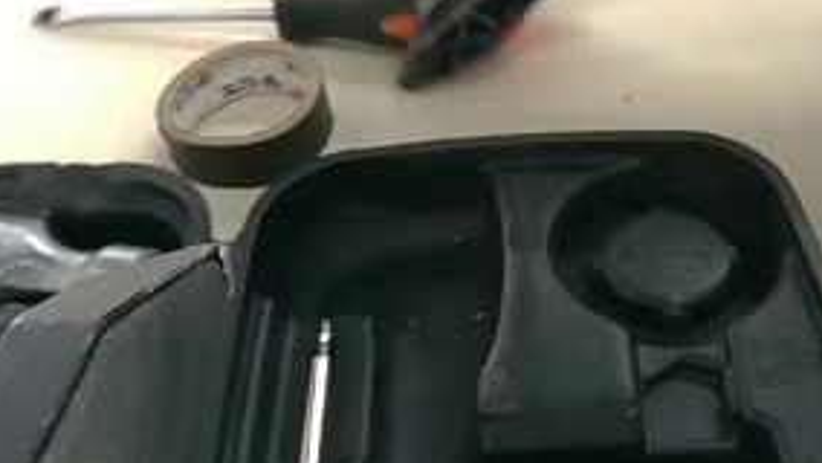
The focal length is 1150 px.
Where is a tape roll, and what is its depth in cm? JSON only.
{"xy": [241, 111], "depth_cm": 35.9}
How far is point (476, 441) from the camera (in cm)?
24.9
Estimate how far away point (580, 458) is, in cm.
24.5
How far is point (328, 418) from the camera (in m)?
0.256
